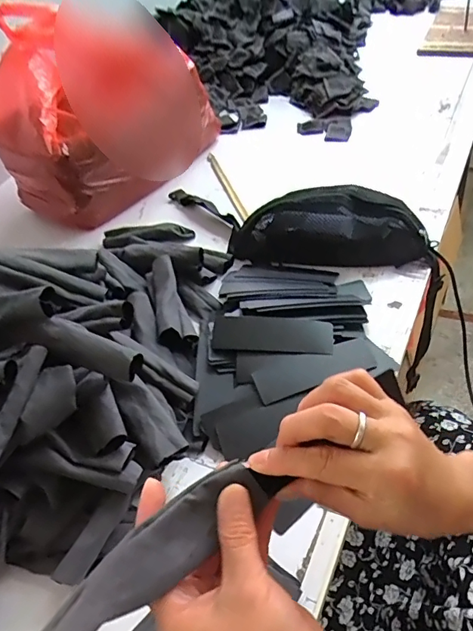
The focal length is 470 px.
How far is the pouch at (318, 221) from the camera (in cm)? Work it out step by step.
Edges: (230, 240), (431, 241)
Real size ≈ 29.4 cm
Size in the image = √((431 - 230)² + (241 - 240)²) = 201 px
Distance = focal length · real size / size in the image = 470 · 29.4 / 201 = 68.7 cm
